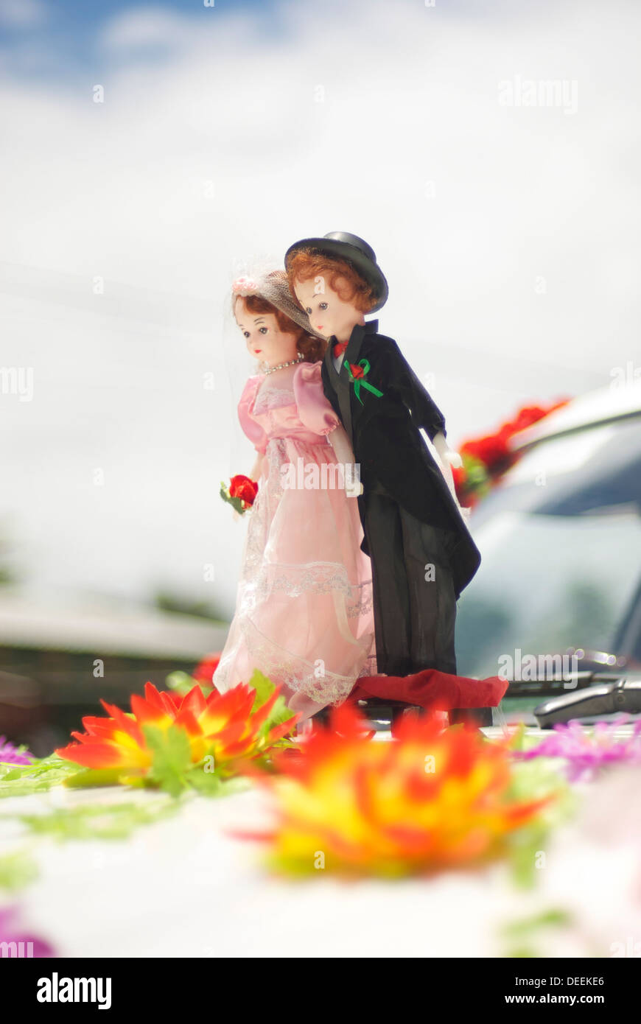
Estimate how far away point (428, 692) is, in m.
1.193
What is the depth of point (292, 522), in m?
1.248
